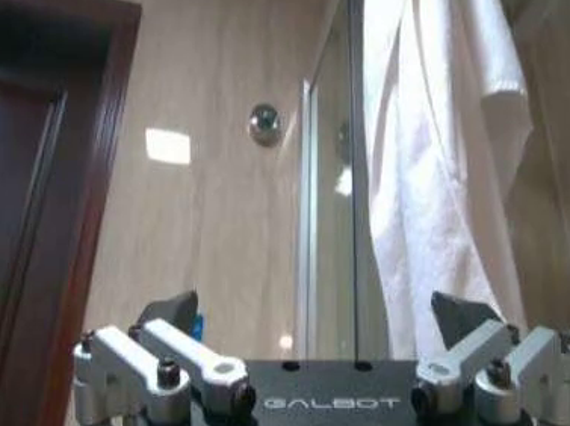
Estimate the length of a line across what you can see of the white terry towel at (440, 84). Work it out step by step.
True span ~ 21.6 cm
Endpoints: (365, 88), (523, 80)
Span in the image = sqrt((523 - 365)**2 + (88 - 80)**2) = 158 px
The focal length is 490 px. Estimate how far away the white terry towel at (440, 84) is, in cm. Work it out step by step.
Distance = focal length * true span / span in the image = 490 * 21.6 / 158 = 67.0 cm
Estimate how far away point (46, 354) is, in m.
1.10
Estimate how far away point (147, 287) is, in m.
1.14
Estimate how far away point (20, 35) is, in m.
1.36
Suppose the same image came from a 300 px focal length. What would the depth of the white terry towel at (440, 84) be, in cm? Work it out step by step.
Distance = focal length * true span / span in the image = 300 * 21.6 / 158 = 41.0 cm
